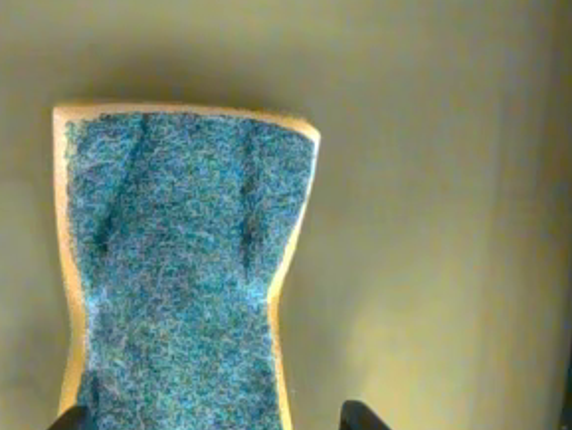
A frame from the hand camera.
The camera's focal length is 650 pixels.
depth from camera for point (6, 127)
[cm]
about 14.0 cm
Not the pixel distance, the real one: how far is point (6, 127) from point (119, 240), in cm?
about 4.3 cm
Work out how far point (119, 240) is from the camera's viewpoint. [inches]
about 4.8 in
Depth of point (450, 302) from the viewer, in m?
about 0.163 m
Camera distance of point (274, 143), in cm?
about 12.5 cm
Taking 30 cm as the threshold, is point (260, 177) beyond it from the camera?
no
